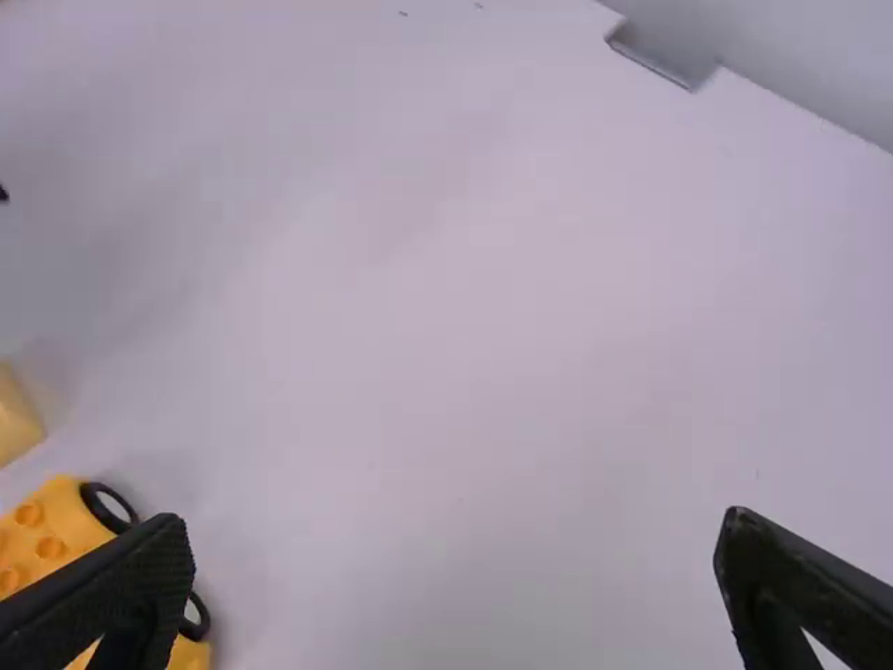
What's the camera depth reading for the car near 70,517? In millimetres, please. approx. 191 millimeters
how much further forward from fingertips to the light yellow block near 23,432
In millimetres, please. approx. 117 millimeters
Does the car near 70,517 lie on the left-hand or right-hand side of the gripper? left
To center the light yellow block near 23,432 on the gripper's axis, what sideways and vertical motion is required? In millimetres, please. left 180 millimeters, then down 61 millimeters
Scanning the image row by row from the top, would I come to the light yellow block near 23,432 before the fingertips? yes
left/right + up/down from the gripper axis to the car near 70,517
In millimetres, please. left 135 millimeters, then down 67 millimeters
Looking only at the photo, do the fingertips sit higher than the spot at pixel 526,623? yes
